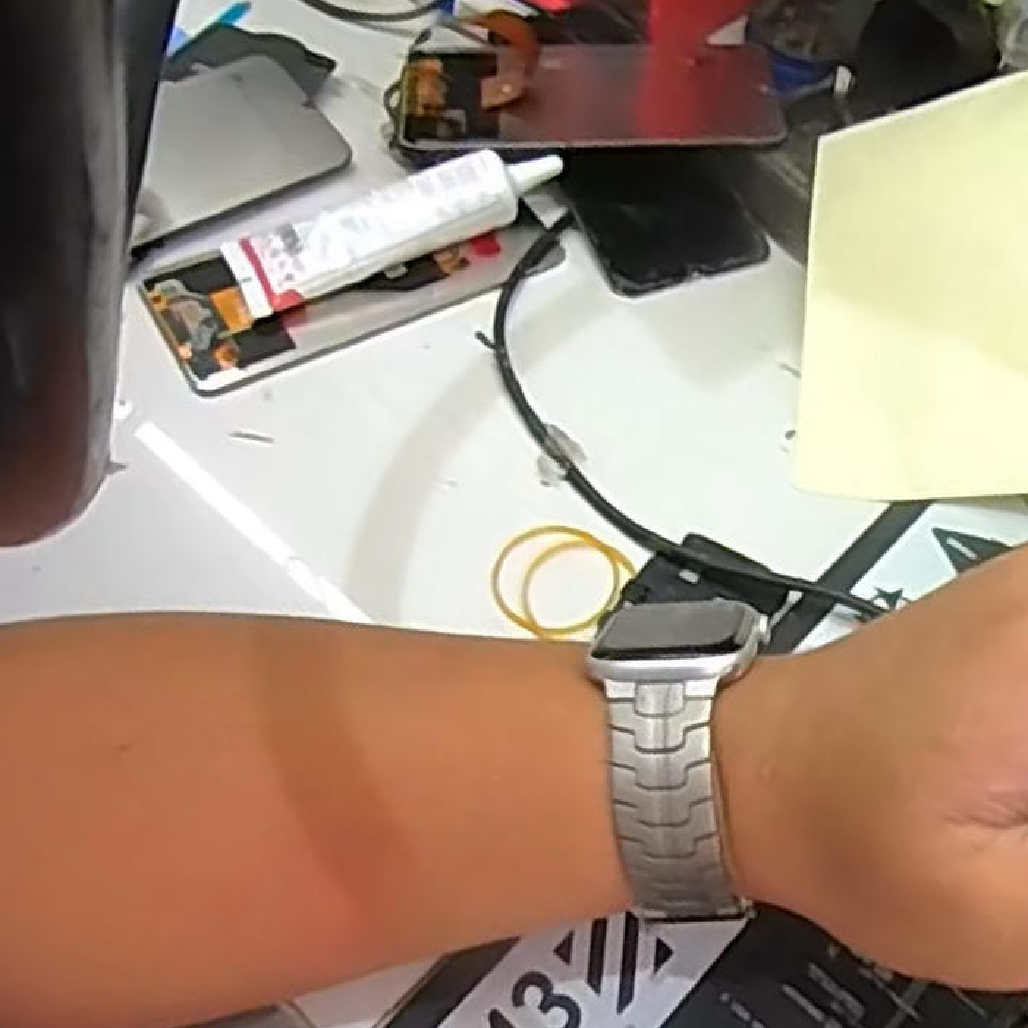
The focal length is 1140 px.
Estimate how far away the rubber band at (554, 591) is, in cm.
38.4
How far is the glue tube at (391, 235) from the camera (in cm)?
45.0
